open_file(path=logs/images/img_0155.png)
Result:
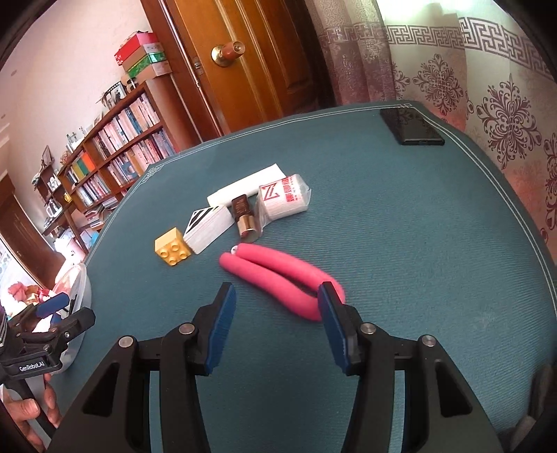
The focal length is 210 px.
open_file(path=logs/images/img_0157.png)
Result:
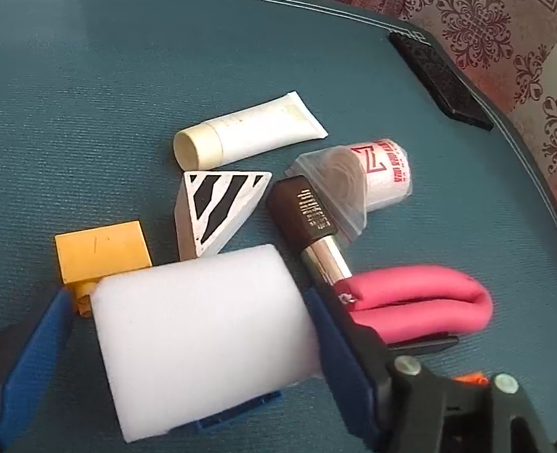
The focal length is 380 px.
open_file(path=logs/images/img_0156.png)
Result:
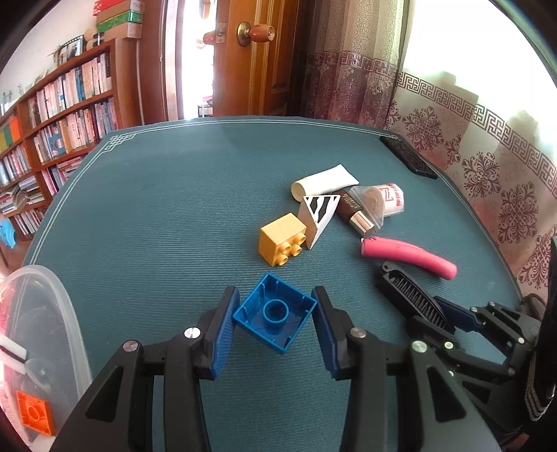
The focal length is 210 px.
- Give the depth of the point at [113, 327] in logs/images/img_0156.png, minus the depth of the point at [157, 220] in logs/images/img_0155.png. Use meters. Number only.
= -0.199
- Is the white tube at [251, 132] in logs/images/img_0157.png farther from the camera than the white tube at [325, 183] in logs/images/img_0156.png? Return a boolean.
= False
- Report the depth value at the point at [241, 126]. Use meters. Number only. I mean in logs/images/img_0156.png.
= 0.380
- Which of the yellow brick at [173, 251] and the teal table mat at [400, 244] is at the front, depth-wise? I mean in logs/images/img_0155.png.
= teal table mat
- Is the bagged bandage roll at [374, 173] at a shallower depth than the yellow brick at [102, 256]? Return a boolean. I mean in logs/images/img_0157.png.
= False
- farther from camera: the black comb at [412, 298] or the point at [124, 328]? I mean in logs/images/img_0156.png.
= black comb at [412, 298]
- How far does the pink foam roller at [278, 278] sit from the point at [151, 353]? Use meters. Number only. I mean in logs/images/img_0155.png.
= 0.107
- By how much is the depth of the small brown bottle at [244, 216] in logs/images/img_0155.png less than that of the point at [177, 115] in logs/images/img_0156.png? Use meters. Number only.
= 0.894
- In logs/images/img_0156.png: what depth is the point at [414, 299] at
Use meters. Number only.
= 0.148
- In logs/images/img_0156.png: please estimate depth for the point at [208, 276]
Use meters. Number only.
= 0.164
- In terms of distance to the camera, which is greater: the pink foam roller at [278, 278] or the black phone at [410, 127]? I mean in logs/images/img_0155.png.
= black phone
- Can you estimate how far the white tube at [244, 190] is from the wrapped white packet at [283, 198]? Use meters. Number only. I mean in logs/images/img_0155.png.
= 0.077
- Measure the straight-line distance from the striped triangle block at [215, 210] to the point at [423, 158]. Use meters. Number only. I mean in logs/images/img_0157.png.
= 0.198
